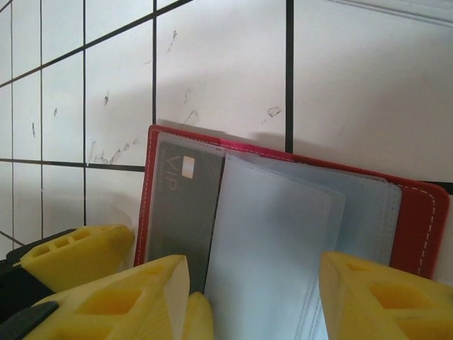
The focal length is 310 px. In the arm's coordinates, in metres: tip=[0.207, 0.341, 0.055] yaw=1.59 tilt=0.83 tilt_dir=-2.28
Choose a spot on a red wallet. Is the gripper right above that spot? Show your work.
Red wallet: at (424, 210)
Spot straight below the gripper: (309, 247)
Gap right in the image ≈ 0.040 m
Gap up in the image ≈ 0.016 m
Image right, in the arm's axes = (cos(yaw), sin(yaw)) = (cos(1.59), sin(1.59)) = (-0.019, 1.000)
Image up, in the arm's axes = (-sin(yaw), cos(yaw)) = (-1.000, -0.019)
Move = gap right * image right + gap up * image up = 0.040 * (-0.019, 1.000) + 0.016 * (-1.000, -0.019) = (-0.017, 0.040) m
New position = tip + move = (0.207, 0.341) + (-0.017, 0.040) = (0.190, 0.381) m
Distance to move = sqrt((-0.017)^2 + 0.040^2) = 0.043 m
Lined up (within 0.02 m)? 0.043 >= 0.02, so no
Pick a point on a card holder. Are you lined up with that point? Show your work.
Card holder: at (274, 220)
Spot straight below the gripper: (309, 247)
Gap right in the image ≈ -0.015 m
Gap up in the image ≈ 0.009 m
Image right, in the arm's axes = (cos(yaw), sin(yaw)) = (cos(1.59), sin(1.59)) = (-0.019, 1.000)
Image up, in the arm's axes = (-sin(yaw), cos(yaw)) = (-1.000, -0.019)
Move = gap right * image right + gap up * image up = -0.015 * (-0.019, 1.000) + 0.009 * (-1.000, -0.019) = (-0.009, -0.015) m
New position = tip + move = (0.207, 0.341) + (-0.009, -0.015) = (0.198, 0.326) m
Distance to move = sqrt((-0.009)^2 + (-0.015)^2) = 0.017 m
Lined up (within 0.02 m)? 0.017 < 0.02, so yes
